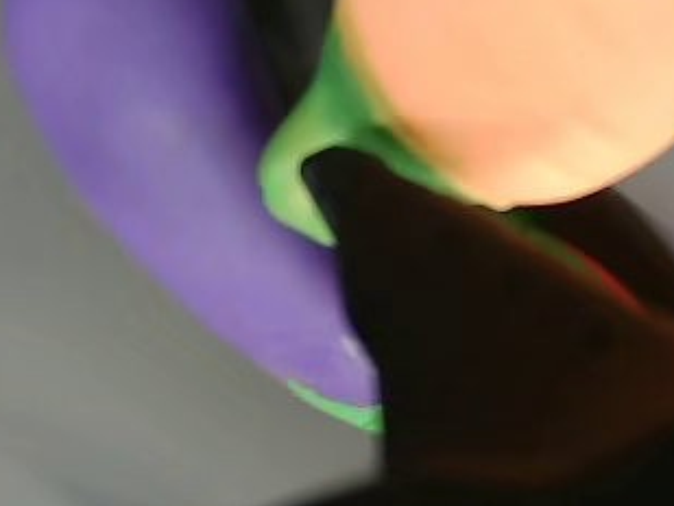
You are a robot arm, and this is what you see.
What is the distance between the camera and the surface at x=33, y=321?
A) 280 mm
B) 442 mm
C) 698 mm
A
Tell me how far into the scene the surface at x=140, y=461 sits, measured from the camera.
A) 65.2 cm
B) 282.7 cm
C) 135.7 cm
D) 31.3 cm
D
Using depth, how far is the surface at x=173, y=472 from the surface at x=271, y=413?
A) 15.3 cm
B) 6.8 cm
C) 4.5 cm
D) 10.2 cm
B
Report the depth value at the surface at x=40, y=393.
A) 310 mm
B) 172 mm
A
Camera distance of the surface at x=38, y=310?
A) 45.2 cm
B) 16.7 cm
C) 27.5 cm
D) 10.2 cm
C
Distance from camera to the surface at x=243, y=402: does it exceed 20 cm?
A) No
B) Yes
B
